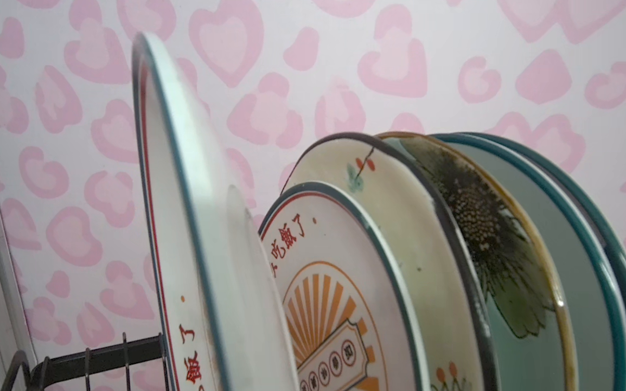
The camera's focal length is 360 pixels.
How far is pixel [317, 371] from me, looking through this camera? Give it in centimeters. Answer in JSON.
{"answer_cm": 18.3}
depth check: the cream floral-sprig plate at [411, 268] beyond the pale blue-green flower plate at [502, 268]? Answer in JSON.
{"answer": false}
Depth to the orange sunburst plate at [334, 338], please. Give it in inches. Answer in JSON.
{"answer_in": 6.8}
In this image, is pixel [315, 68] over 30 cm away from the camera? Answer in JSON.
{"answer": true}
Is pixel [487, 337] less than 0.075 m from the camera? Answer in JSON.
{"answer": false}
